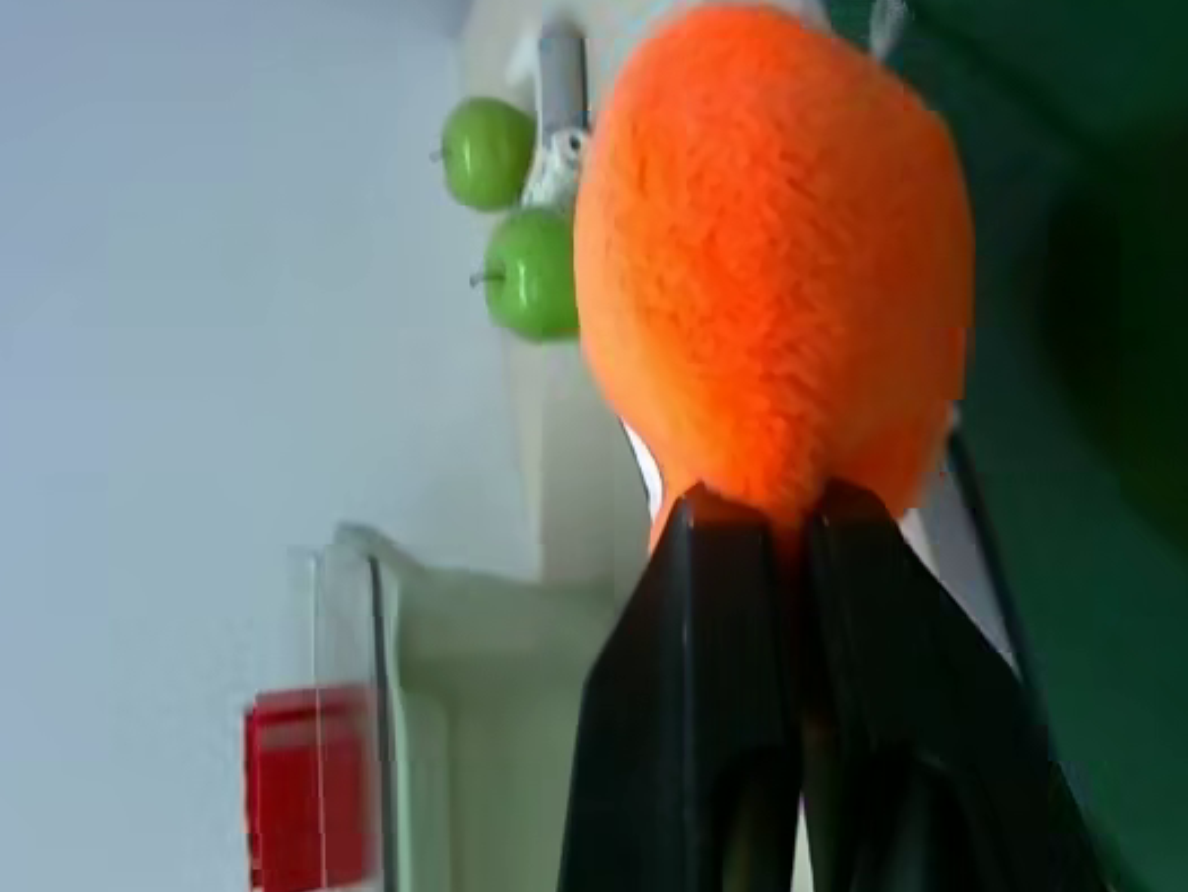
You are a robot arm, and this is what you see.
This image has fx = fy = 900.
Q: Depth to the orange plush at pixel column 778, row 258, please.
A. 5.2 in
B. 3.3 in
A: B. 3.3 in
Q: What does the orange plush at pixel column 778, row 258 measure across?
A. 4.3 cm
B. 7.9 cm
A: A. 4.3 cm
